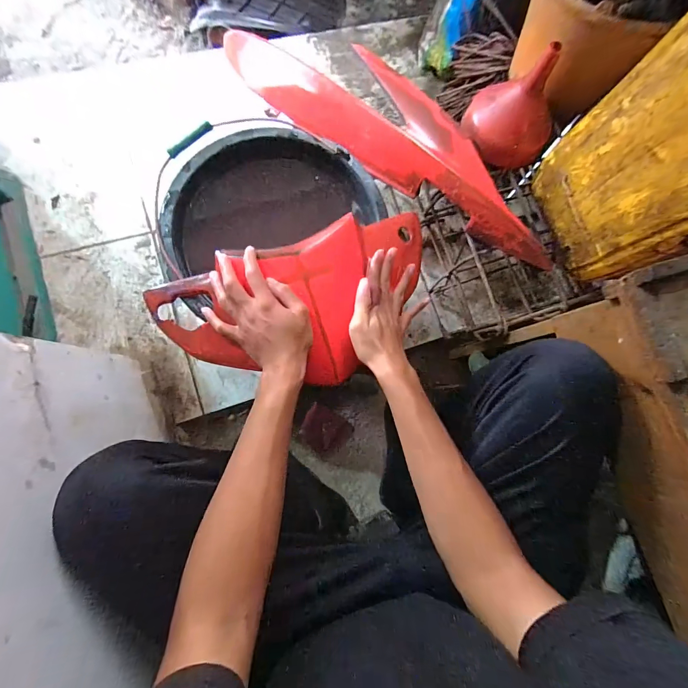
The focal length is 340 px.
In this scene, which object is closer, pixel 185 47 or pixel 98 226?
pixel 98 226

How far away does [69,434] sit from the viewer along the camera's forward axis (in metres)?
0.378

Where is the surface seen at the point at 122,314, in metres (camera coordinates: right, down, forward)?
(-0.443, -0.058, 0.683)

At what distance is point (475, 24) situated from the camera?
2.285 feet

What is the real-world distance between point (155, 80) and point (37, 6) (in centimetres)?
33.9

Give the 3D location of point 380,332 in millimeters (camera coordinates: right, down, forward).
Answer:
(47, -14, 439)

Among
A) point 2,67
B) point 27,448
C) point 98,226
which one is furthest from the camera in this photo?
point 2,67

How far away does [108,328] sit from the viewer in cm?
67.7

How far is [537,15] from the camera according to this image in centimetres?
52.9

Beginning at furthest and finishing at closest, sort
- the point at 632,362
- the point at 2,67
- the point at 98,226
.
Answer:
the point at 2,67 > the point at 98,226 > the point at 632,362

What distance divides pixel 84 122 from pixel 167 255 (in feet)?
1.831

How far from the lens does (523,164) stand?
570 mm

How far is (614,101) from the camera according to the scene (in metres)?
0.417

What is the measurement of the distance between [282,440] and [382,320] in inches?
7.75

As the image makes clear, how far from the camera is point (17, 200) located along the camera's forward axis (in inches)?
25.67

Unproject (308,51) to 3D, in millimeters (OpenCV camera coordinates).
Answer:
(-83, -681, 794)

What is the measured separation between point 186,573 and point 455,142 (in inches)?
25.47

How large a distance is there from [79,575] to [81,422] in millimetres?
162

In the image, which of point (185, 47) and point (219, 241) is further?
point (185, 47)

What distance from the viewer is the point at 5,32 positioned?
830 millimetres

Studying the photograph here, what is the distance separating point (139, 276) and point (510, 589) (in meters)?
0.774

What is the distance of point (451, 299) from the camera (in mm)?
767

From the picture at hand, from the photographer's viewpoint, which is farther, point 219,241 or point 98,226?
point 98,226
